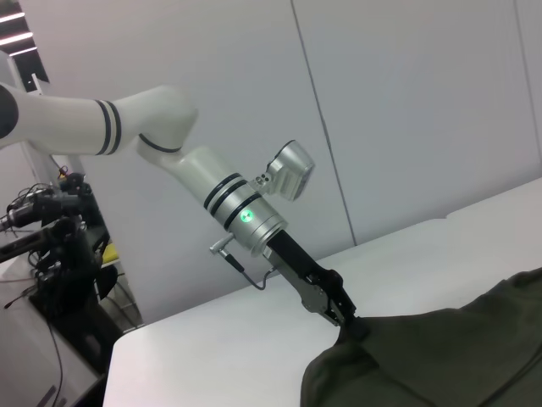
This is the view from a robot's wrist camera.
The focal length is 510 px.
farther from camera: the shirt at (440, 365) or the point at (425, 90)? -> Probably the point at (425, 90).
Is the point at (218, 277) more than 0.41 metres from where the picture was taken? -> yes
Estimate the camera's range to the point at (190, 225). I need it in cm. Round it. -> Estimated at 89 centimetres.
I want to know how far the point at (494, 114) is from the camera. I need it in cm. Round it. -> Looks like 94 centimetres.
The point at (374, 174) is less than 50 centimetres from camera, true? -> no
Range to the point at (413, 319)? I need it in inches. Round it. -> Looks like 23 inches.
